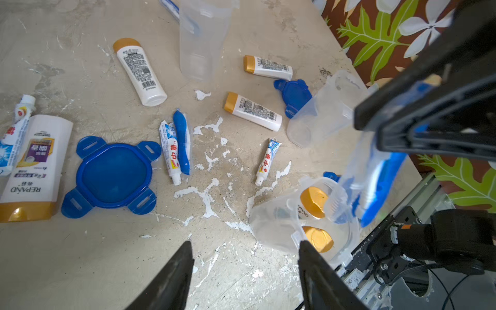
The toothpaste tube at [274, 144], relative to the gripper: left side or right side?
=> right
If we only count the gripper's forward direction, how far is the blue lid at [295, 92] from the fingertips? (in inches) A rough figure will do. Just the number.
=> 15
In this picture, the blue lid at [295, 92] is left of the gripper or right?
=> right
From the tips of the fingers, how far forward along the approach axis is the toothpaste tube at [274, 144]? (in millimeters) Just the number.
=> 250
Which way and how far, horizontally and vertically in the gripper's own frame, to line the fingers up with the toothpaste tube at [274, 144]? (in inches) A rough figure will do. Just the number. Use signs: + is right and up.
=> (2, -2)
